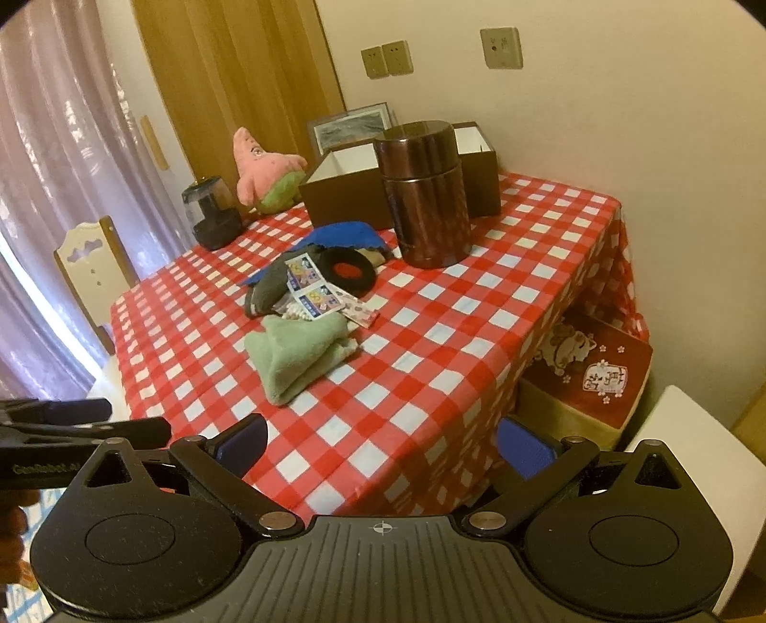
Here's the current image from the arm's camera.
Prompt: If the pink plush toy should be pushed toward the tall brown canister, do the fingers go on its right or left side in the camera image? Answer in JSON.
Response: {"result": "left"}

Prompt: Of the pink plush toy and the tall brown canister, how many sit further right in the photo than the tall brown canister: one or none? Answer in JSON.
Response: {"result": "none"}

